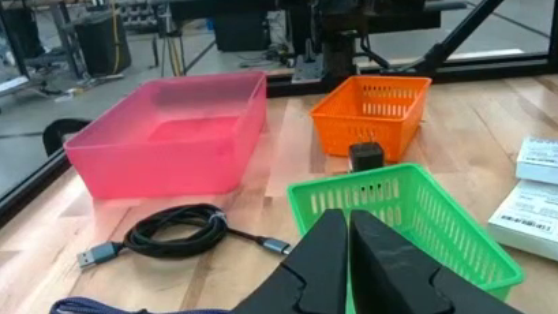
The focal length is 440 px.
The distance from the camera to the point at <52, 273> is 36.7 centimetres.
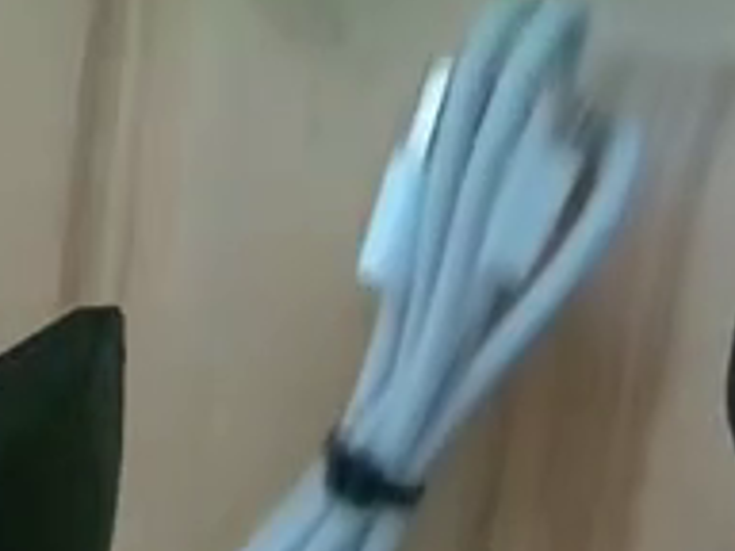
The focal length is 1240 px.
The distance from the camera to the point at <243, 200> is 17.2 centimetres.
